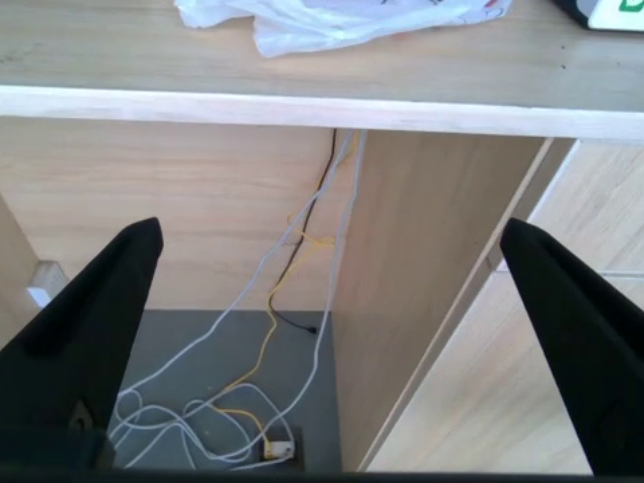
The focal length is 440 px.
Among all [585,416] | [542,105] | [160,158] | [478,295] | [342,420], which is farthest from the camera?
[342,420]

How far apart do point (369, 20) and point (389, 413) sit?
545 millimetres

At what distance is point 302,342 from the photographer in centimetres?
119.9

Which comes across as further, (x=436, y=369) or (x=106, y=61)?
(x=436, y=369)

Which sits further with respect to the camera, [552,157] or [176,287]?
[176,287]

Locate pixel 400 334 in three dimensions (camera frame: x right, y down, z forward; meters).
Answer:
(0.105, 0.126, 0.601)

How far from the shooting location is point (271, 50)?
256 mm

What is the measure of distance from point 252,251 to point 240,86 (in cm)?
85.7

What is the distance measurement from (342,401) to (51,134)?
32.76 inches

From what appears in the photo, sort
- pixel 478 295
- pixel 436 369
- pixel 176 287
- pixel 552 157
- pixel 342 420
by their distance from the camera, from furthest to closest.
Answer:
pixel 176 287
pixel 342 420
pixel 436 369
pixel 478 295
pixel 552 157

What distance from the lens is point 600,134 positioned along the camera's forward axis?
9.97 inches

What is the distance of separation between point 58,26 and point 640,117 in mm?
350

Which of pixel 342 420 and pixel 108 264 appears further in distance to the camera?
pixel 342 420

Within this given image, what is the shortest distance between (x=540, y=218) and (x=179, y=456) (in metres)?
0.992

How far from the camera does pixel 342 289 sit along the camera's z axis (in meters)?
1.069

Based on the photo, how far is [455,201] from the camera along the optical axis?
44.1 centimetres

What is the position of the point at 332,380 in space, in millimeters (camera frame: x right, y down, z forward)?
(27, 358, 1143)

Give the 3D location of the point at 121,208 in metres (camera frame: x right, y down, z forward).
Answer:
(-0.438, -0.071, 0.963)

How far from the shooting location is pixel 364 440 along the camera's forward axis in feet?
2.636

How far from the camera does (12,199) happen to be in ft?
3.052

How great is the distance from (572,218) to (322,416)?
910 millimetres

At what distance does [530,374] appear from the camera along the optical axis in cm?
50.1

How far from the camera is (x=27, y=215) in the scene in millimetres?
965
